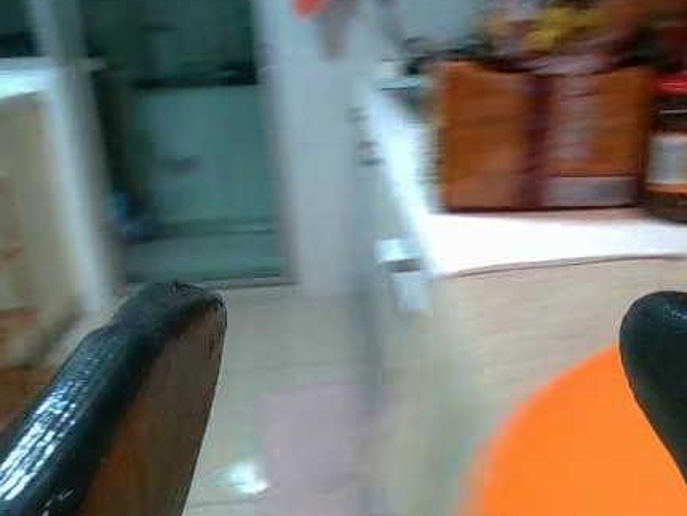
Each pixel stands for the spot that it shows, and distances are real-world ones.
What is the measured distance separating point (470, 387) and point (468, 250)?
0.181 m

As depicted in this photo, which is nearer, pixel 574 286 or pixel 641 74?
pixel 574 286

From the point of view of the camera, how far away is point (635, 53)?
1.633 ft

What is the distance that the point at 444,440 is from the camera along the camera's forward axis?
12.62 inches

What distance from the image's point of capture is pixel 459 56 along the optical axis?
522mm

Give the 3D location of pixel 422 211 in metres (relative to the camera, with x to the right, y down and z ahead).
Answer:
(0.070, -0.040, 0.561)

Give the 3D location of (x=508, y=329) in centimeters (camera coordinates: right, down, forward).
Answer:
(9.0, 3.9, 34.6)

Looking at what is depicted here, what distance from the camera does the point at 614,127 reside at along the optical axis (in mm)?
507

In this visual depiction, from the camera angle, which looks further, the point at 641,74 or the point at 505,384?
the point at 641,74

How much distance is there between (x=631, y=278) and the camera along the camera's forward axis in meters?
0.394

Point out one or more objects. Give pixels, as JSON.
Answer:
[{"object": "plate", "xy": [590, 513]}]

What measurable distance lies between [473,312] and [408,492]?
111mm

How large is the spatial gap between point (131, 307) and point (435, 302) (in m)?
0.332

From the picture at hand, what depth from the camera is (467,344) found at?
1.107 feet

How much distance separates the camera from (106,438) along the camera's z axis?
6.4 cm

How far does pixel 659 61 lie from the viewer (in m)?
0.498

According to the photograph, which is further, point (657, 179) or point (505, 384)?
point (657, 179)

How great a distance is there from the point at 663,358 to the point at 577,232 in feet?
1.384
